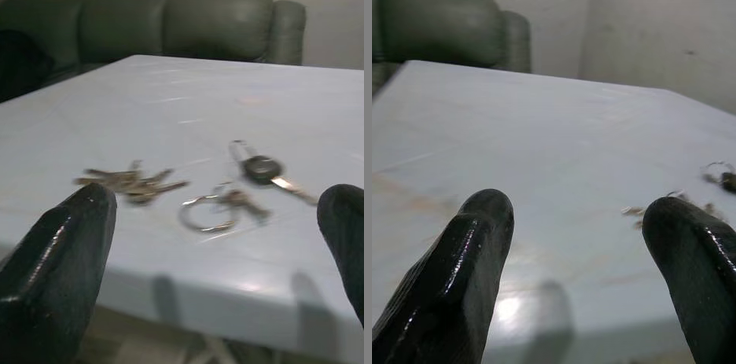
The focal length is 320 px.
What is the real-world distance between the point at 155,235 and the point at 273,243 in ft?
0.256

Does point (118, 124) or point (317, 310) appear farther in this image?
point (118, 124)

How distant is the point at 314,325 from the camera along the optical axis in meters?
0.168

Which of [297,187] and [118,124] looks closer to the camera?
[297,187]

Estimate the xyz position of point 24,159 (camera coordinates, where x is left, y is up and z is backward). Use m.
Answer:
(0.149, 0.021, -0.308)

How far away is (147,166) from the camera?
0.294 m

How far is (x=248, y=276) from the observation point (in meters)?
0.183

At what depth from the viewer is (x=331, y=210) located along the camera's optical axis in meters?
0.094

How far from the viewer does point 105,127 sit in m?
0.387

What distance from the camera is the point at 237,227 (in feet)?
0.725

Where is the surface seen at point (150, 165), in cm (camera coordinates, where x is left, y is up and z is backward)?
(2.9, 1.6, -29.8)

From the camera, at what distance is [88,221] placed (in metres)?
0.079

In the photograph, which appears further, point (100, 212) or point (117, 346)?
point (117, 346)

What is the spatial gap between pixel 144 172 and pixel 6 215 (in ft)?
0.366

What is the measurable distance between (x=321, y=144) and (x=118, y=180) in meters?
0.227

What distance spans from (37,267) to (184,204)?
185 mm

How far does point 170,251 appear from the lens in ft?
0.662

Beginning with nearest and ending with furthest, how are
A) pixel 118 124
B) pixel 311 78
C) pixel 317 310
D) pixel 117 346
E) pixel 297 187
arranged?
pixel 317 310
pixel 297 187
pixel 118 124
pixel 311 78
pixel 117 346

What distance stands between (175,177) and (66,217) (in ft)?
0.669

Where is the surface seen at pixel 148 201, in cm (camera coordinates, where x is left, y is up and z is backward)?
(2.5, -1.5, -24.7)

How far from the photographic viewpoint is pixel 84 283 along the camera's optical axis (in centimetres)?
7.8

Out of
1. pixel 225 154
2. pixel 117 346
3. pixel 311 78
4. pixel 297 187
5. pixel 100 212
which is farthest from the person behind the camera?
pixel 117 346

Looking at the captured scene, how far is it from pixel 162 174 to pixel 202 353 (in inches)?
24.57
